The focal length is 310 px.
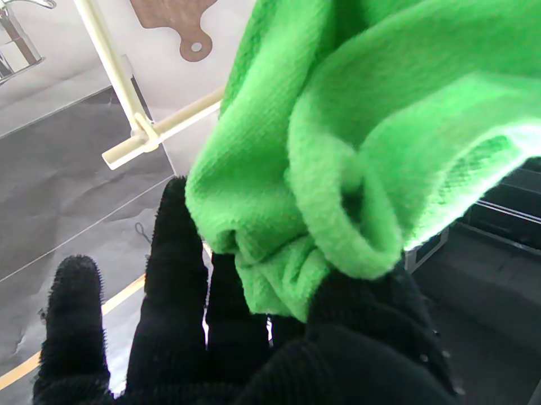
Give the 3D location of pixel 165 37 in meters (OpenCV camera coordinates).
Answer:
(-0.172, -0.270, 0.488)

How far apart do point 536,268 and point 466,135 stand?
3.160m

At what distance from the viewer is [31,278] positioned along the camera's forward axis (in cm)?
43.5

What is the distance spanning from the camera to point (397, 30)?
66mm

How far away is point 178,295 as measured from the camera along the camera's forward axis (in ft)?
0.321

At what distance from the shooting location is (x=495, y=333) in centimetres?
221.2

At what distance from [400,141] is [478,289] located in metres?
2.883

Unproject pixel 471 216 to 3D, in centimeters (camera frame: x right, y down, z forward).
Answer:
(175.1, 12.8, 291.3)

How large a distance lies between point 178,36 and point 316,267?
0.543 metres

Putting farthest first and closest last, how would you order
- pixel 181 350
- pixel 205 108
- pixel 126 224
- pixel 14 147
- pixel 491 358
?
pixel 491 358, pixel 126 224, pixel 14 147, pixel 205 108, pixel 181 350

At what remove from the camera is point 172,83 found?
51.3 cm

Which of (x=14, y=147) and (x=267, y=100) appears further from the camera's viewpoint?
(x=14, y=147)

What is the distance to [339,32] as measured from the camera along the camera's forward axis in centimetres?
7.3

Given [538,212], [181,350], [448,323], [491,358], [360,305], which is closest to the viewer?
[360,305]

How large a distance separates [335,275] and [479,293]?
9.413 feet

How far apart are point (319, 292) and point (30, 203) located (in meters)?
0.501

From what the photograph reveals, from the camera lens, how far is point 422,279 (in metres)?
2.562

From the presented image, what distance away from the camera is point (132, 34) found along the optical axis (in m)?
0.454

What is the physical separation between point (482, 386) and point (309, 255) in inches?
101.05

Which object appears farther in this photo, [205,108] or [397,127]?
[205,108]

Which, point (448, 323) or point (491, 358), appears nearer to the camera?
point (491, 358)

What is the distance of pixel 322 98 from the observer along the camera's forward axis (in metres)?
0.071

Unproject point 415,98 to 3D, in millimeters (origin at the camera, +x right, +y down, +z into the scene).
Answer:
(30, -22, 69)
